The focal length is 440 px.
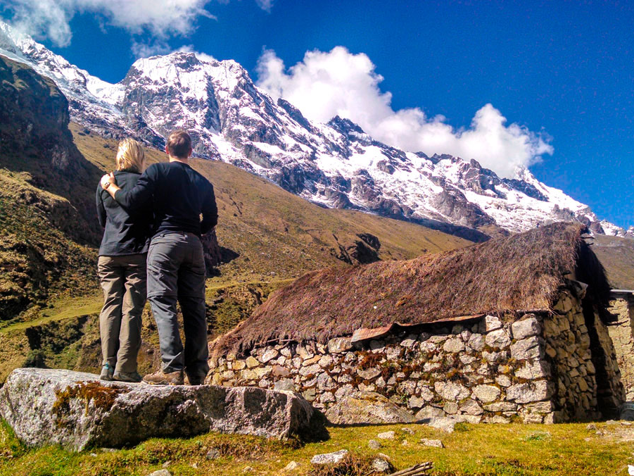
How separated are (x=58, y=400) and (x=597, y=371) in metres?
9.61

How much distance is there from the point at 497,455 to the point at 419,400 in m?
3.72

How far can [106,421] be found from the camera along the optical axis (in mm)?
3513

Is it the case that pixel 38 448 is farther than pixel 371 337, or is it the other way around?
pixel 371 337

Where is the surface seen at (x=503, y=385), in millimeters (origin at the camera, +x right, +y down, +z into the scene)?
(2936, 2326, 6958)

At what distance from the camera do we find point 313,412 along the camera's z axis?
474cm

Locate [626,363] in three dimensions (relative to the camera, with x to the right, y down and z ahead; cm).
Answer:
(966, 393, 1389)

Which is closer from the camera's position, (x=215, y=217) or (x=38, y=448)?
(x=38, y=448)

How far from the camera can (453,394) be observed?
24.1 ft

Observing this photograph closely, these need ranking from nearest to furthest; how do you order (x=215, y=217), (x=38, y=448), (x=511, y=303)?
(x=38, y=448)
(x=215, y=217)
(x=511, y=303)

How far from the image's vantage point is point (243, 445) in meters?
3.76

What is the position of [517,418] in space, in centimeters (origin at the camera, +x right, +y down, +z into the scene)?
(303, 273, 668)

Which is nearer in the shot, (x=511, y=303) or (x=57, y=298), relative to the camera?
(x=511, y=303)

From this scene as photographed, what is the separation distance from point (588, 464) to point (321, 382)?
5.53 m

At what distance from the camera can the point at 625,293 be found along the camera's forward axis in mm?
14180

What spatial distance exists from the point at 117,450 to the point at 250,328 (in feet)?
22.3

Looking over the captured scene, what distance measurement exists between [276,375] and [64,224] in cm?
4085

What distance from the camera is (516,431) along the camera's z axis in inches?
219

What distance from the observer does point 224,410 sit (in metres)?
3.93

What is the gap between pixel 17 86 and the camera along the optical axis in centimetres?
6267

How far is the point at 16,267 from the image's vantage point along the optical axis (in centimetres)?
3063

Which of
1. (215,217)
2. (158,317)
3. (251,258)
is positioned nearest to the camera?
(158,317)

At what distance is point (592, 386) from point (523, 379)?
282 cm
